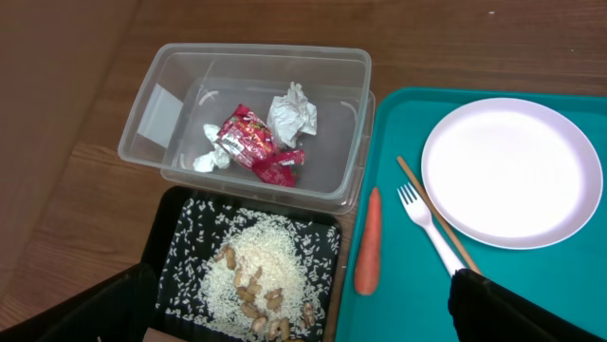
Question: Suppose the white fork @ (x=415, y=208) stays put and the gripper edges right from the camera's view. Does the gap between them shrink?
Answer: yes

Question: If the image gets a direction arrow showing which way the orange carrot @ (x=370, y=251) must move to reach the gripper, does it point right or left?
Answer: left

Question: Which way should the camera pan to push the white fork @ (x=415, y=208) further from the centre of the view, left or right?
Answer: left

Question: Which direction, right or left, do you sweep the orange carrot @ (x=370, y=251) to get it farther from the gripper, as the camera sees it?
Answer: right

